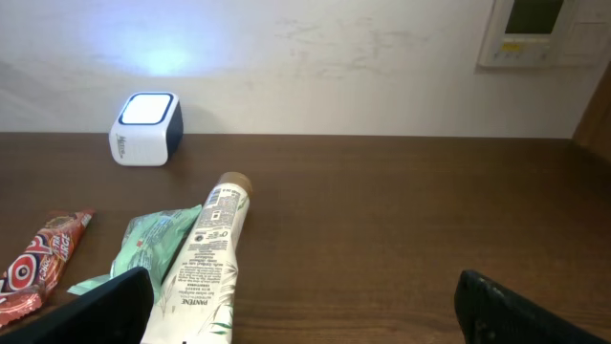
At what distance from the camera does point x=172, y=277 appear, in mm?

Approximately 269mm

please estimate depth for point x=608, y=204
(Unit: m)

Approximately 0.445m

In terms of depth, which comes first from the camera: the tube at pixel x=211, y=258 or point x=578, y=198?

The tube at pixel x=211, y=258

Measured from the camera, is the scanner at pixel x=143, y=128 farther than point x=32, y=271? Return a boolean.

True

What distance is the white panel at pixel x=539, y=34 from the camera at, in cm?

Approximately 54.6cm

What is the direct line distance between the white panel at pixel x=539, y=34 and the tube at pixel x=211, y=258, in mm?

Approximately 649mm

